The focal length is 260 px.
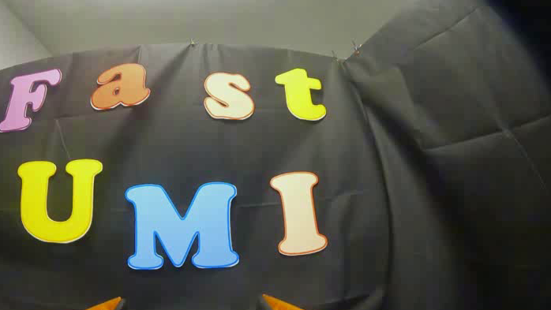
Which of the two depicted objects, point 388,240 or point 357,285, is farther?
point 388,240

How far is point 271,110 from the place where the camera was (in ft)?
3.135

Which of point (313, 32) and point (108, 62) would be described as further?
point (313, 32)

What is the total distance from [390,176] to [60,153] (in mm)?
1180

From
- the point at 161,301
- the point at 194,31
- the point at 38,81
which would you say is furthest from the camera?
the point at 194,31

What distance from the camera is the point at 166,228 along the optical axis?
67.6 cm

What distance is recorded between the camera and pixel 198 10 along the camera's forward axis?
190.8 cm

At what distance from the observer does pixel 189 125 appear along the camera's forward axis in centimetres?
83.7

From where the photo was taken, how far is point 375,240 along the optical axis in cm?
82.3

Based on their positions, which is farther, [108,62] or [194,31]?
[194,31]

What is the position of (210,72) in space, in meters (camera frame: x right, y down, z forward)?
(-0.233, -0.386, 0.968)

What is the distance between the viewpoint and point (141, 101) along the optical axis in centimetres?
82.6

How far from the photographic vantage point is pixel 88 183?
0.658 m

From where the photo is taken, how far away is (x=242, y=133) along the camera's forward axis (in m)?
0.878

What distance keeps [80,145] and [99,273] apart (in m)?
0.504

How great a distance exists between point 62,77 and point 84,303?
103.0 cm

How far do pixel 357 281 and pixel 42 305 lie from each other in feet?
3.551

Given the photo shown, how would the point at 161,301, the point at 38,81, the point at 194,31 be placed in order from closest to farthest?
the point at 161,301, the point at 38,81, the point at 194,31

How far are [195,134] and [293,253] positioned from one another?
541mm

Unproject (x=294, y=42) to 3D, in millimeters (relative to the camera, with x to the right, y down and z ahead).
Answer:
(273, -1262, 2331)

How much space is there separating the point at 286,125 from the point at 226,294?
2.241 ft

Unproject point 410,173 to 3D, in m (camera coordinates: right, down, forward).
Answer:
(0.491, 0.046, 0.836)

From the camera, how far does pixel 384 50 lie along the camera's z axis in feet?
3.245
